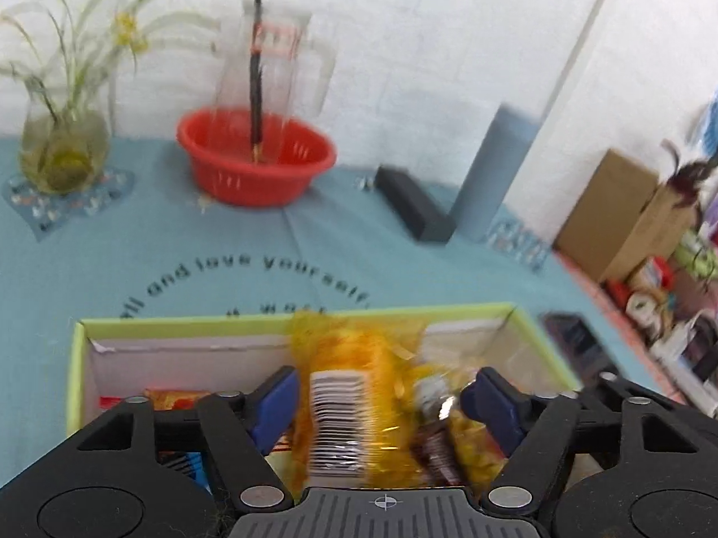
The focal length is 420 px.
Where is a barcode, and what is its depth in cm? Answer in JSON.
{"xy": [349, 413], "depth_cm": 16.1}
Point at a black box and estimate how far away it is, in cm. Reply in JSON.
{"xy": [414, 202], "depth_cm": 53.5}
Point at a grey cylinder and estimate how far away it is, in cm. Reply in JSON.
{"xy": [487, 176], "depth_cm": 53.3}
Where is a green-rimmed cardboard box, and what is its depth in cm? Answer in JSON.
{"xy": [79, 351], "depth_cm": 14.8}
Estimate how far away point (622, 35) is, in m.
0.60
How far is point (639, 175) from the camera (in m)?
0.72
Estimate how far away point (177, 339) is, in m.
0.19
